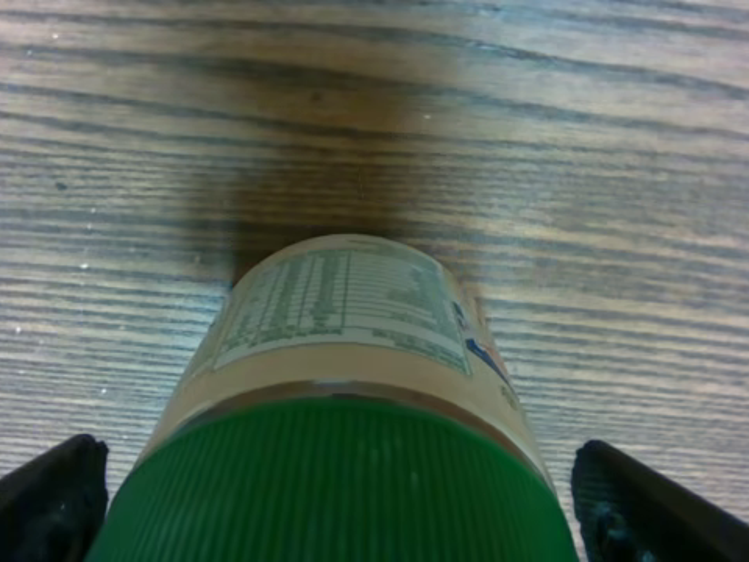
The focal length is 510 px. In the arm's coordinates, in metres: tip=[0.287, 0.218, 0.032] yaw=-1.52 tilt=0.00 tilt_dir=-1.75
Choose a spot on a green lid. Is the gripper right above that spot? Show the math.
Green lid: pixel (314, 478)
Where the gripper would land: (352, 350)
Error right in the image ≈ -0.004 m
Error up in the image ≈ 0.028 m (as if seen from straight overhead; perspective puts the point's pixel below the landing spot)
Image right, in the arm's axes = (cos(yaw), sin(yaw)) = (cos(-1.52), sin(-1.52)) = (0.051, -0.999)
Image up, in the arm's axes = (-sin(yaw), cos(yaw)) = (0.999, 0.051)
Move = error right * image right + error up * image up = -0.004 * (0.051, -0.999) + 0.028 * (0.999, 0.051) = (0.028, 0.005) m
Goal = tip + move = (0.287, 0.218) + (0.028, 0.005) = (0.315, 0.223) m
Distance to move = sqrt(0.028^2 + 0.005^2) = 0.028 m
Lined up (within 0.02 m)? 0.028 >= 0.02, so no
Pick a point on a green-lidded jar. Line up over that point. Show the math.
Green-lidded jar: pixel (342, 450)
Where the gripper would land: (352, 350)
Error right in the image ≈ -0.001 m
Error up in the image ≈ 0.028 m (as if seen from straight overhead; perspective puts the point's pixel below the landing spot)
Image right, in the arm's axes = (cos(yaw), sin(yaw)) = (cos(-1.52), sin(-1.52)) = (0.051, -0.999)
Image up, in the arm's axes = (-sin(yaw), cos(yaw)) = (0.999, 0.051)
Move = error right * image right + error up * image up = -0.001 * (0.051, -0.999) + 0.028 * (0.999, 0.051) = (0.028, 0.002) m
Goal = tip + move = (0.287, 0.218) + (0.028, 0.002) = (0.315, 0.220) m
Distance to move = sqrt(0.028^2 + 0.002^2) = 0.028 m
Lined up before moving (within 0.02 m)? 0.028 >= 0.02, so no
